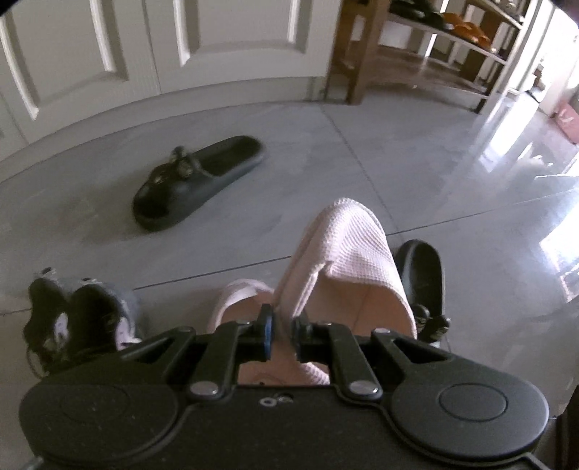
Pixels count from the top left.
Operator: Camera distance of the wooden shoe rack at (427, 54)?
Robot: 0.855 m
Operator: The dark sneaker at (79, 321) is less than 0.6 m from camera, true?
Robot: yes
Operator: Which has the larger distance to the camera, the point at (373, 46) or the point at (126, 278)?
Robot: the point at (373, 46)
